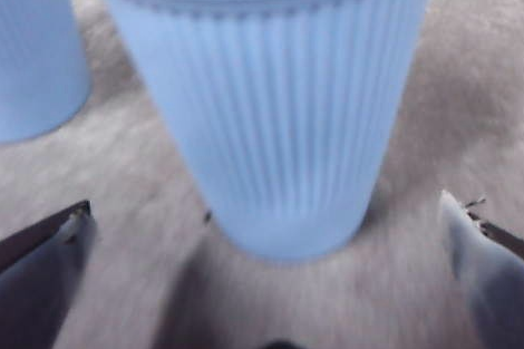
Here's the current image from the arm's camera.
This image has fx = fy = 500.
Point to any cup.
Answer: (x=271, y=65)
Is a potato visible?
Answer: No.
